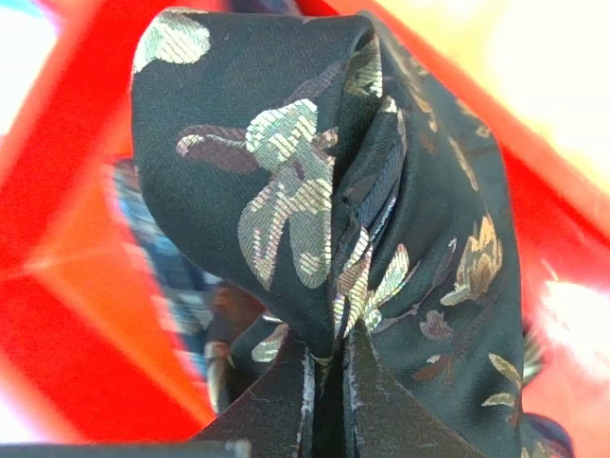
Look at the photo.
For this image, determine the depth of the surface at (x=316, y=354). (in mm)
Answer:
Roughly 109 mm.
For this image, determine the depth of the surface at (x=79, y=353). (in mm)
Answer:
Roughly 397 mm.
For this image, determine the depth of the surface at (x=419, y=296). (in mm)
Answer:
Roughly 132 mm.
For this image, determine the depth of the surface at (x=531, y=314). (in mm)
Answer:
Roughly 330 mm.
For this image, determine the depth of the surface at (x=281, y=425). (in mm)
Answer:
Roughly 85 mm.
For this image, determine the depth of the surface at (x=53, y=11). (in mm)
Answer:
Roughly 356 mm.
